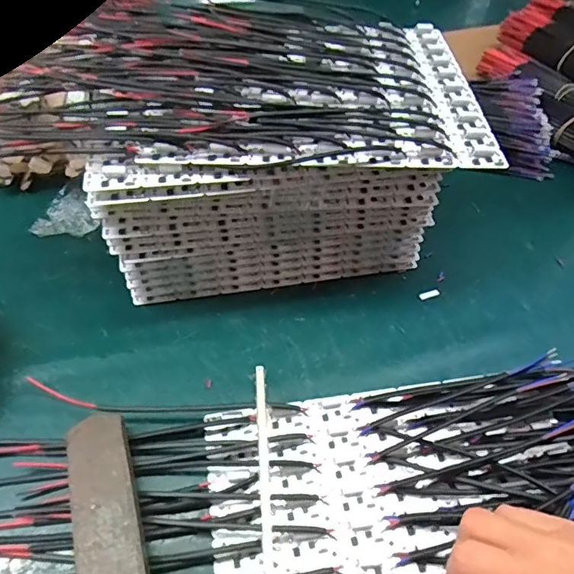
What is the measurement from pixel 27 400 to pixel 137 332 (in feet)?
0.287

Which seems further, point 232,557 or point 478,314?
point 478,314

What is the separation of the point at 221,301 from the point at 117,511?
0.175 metres

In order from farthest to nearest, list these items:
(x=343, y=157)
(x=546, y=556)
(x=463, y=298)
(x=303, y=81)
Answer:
(x=463, y=298)
(x=303, y=81)
(x=343, y=157)
(x=546, y=556)

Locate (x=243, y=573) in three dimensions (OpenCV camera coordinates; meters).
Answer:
(-0.025, 0.165, 0.281)

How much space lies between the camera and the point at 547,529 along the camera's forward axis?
0.241 m

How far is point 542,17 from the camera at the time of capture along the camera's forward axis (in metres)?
0.616

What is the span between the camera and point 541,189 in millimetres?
500

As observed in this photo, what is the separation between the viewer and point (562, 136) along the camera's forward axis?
51.9cm

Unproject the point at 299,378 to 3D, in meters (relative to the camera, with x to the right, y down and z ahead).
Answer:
(0.009, 0.068, 0.364)

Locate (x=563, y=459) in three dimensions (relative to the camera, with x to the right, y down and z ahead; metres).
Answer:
(0.180, 0.112, 0.319)

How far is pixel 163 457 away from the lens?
0.321 meters

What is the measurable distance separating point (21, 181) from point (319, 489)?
0.385 metres

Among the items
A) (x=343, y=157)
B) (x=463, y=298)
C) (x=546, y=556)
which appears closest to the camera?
(x=546, y=556)

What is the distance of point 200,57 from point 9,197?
0.235 m

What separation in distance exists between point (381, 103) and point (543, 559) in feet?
0.969

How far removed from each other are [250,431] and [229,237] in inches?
5.51

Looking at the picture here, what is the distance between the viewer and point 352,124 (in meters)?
0.336

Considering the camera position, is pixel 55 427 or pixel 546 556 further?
pixel 55 427

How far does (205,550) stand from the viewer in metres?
0.288

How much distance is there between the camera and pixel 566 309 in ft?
1.351

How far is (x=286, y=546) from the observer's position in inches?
11.42

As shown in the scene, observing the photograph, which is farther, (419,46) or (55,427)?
(419,46)
